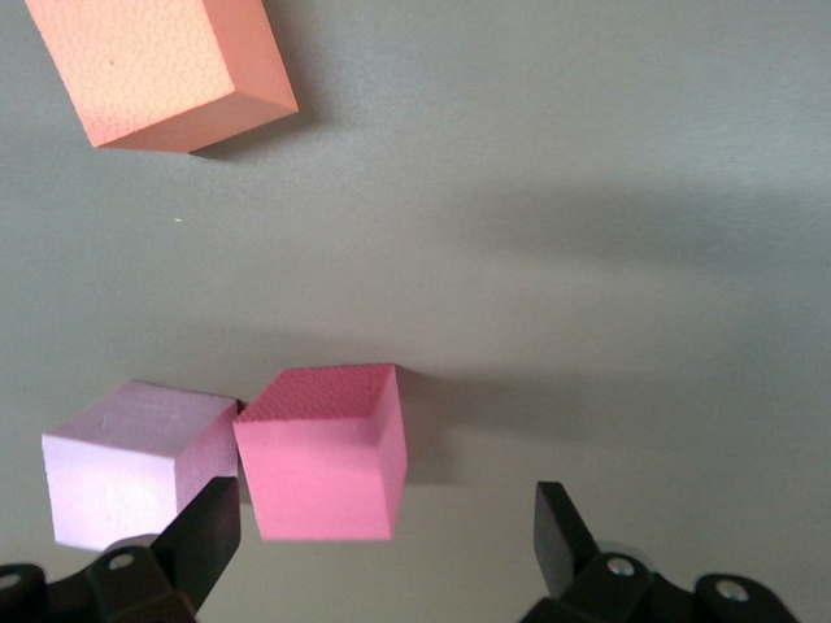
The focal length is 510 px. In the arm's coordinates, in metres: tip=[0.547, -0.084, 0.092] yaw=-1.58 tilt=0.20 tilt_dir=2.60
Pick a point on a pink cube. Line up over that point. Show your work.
Pink cube: pixel (321, 435)
Going straight down, the gripper lands at: (419, 388)
Gap right in the picture: about -0.035 m
Gap up in the picture: about 0.003 m
Picture right, in the arm's axes = (cos(yaw), sin(yaw)) = (cos(-1.58), sin(-1.58)) = (-0.009, -1.000)
Picture up, in the arm's axes = (-sin(yaw), cos(yaw)) = (1.000, -0.009)
Move = gap right * picture right + gap up * picture up = -0.035 * (-0.009, -1.000) + 0.003 * (1.000, -0.009) = (0.003, 0.035) m
Goal = tip + move = (0.547, -0.084) + (0.003, 0.035) = (0.550, -0.049) m
Distance to move = sqrt(0.003^2 + 0.035^2) = 0.035 m
Already lined up (within 0.02 m)? 0.035 >= 0.02, so no
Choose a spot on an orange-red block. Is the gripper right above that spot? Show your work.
Orange-red block: pixel (160, 74)
Going straight down, the gripper lands at: (419, 388)
Gap right in the picture: about -0.078 m
Gap up in the picture: about 0.139 m
Picture right, in the arm's axes = (cos(yaw), sin(yaw)) = (cos(-1.58), sin(-1.58)) = (-0.009, -1.000)
Picture up, in the arm's axes = (-sin(yaw), cos(yaw)) = (1.000, -0.009)
Move = gap right * picture right + gap up * picture up = -0.078 * (-0.009, -1.000) + 0.139 * (1.000, -0.009) = (0.140, 0.077) m
Goal = tip + move = (0.547, -0.084) + (0.140, 0.077) = (0.687, -0.007) m
Distance to move = sqrt(0.140^2 + 0.077^2) = 0.160 m
Lined up (within 0.02 m)? 0.160 >= 0.02, so no
